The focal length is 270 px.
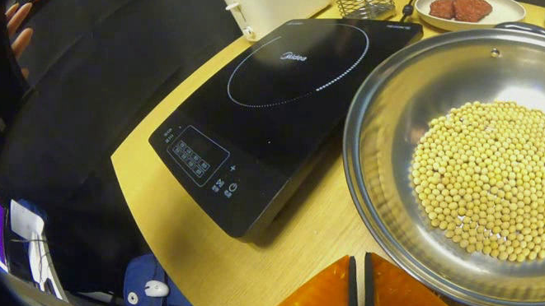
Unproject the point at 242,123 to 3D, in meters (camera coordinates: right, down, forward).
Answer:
(-0.031, -0.033, 0.265)

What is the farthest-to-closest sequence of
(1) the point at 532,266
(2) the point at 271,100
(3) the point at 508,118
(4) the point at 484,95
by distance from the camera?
(2) the point at 271,100, (4) the point at 484,95, (3) the point at 508,118, (1) the point at 532,266

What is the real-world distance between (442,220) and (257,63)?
0.307m

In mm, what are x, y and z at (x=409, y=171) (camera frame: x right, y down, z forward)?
(106, 17, 186)

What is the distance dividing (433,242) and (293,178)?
0.114 m

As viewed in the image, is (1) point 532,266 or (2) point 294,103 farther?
(2) point 294,103

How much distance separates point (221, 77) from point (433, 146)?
0.961 feet

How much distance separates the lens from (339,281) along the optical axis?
0.107m

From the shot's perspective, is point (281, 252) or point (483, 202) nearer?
point (483, 202)

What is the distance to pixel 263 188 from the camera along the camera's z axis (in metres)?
0.202

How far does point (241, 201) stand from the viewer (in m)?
0.203

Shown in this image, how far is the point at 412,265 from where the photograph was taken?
0.356 ft

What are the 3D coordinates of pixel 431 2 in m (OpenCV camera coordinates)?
(0.272, -0.332, 0.356)

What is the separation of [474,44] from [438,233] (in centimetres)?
19.7

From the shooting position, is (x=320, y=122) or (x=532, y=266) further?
(x=320, y=122)

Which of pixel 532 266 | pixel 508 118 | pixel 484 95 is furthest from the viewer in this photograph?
pixel 484 95

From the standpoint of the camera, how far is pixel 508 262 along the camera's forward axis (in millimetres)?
106

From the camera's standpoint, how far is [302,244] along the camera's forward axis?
20.3 centimetres

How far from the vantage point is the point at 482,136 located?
0.559ft

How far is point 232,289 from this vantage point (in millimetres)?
203

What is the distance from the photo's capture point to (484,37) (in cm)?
16.3

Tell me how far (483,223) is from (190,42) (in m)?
1.102

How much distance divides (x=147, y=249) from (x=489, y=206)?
3.727ft
